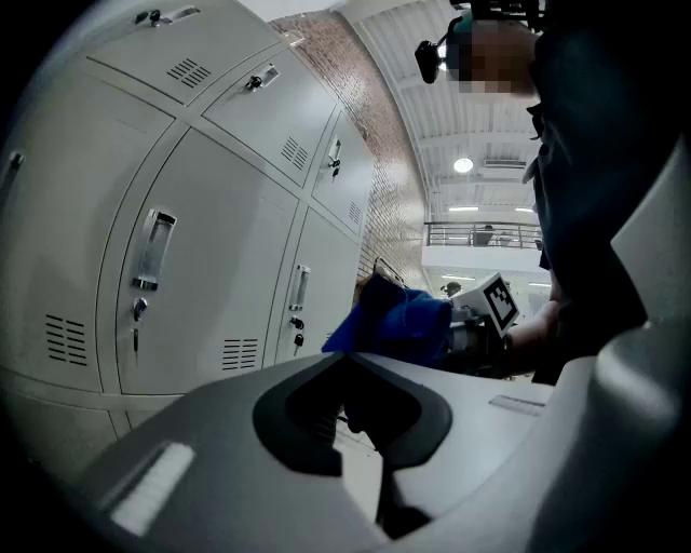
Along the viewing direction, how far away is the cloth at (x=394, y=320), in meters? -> 0.13 meters
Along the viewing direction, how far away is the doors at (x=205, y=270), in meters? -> 0.21 meters
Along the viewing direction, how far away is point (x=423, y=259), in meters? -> 4.44 meters
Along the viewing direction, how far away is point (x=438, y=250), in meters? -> 4.26 meters
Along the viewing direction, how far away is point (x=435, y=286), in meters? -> 4.91 meters
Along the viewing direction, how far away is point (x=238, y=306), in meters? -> 0.26 meters
